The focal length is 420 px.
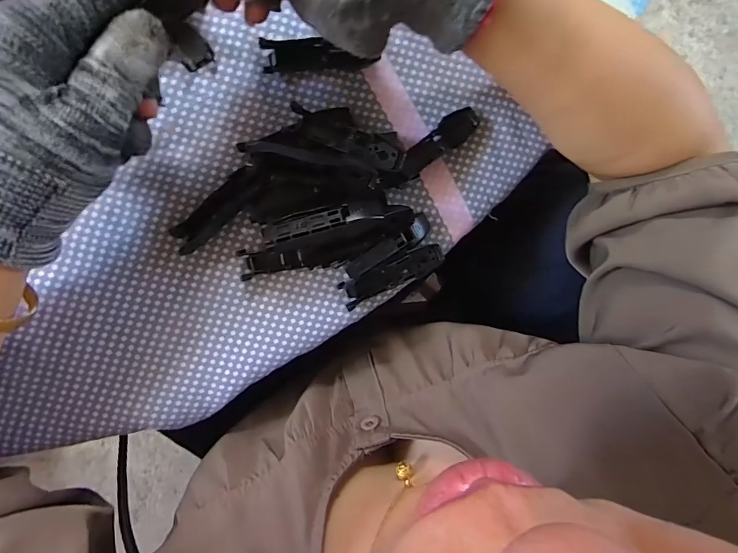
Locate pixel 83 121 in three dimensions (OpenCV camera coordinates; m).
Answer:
(-0.108, -0.059, 0.164)

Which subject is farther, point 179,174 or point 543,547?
point 179,174

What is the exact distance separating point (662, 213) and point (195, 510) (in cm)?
31.9

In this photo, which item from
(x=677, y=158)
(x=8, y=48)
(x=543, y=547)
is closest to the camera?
(x=543, y=547)

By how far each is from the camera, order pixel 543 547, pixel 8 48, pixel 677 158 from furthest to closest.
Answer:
pixel 677 158 > pixel 8 48 > pixel 543 547

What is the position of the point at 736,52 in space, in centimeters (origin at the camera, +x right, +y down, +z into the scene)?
(102.9, -62.7, 112.3)

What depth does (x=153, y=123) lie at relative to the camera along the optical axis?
0.25 meters

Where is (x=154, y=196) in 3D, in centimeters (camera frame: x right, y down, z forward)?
(-12.4, -4.6, 24.9)

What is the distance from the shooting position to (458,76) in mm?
262

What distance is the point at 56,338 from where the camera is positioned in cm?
25.4

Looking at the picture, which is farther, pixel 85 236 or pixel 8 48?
pixel 85 236

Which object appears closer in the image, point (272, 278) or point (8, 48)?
point (8, 48)

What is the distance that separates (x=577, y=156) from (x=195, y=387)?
0.28 meters

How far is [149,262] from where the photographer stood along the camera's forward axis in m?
0.26

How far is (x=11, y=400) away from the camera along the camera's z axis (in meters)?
0.26

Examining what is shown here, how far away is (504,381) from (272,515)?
0.503ft

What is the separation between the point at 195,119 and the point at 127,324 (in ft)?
0.42

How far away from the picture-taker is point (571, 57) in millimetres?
209

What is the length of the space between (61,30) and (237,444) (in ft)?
0.81

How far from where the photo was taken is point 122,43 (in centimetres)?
16.7

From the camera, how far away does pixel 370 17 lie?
18.6 centimetres

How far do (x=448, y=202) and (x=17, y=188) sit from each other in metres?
0.21

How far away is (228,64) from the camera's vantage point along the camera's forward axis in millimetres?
248
